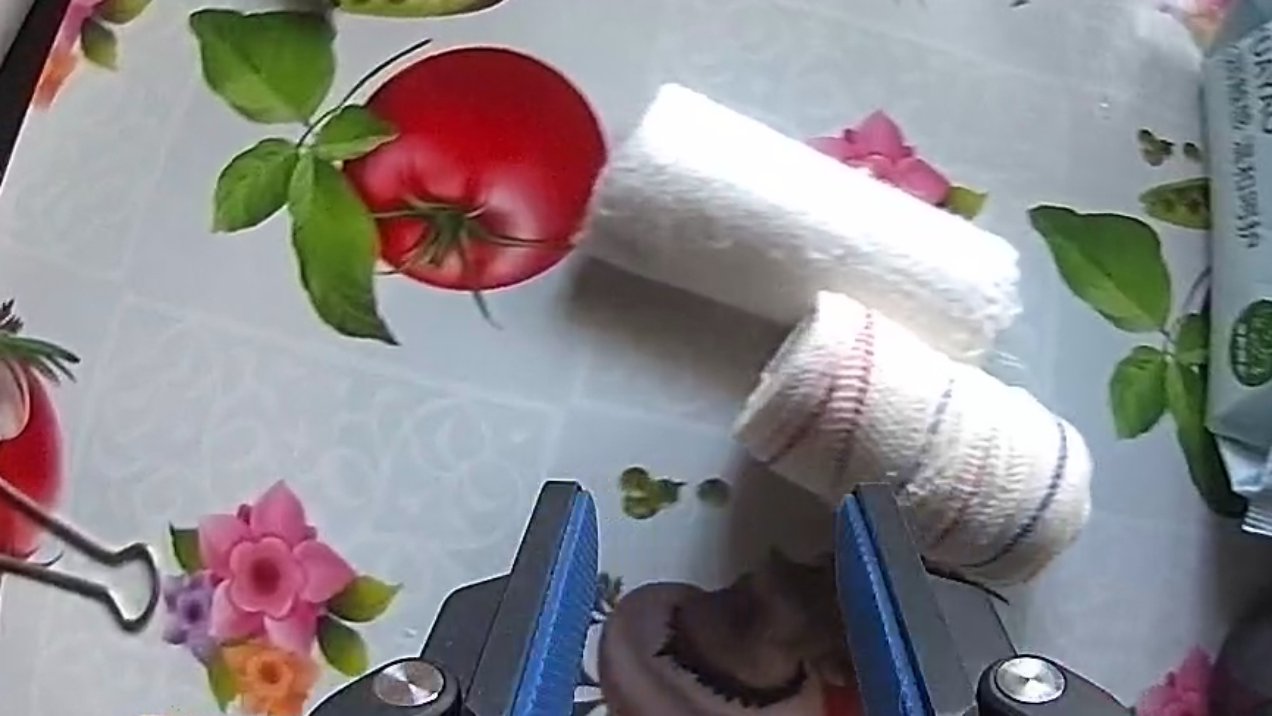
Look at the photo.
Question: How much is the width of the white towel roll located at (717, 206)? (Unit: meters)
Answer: 0.042

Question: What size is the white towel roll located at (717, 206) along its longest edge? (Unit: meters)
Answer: 0.101

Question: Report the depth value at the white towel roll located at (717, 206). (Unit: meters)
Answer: 0.206

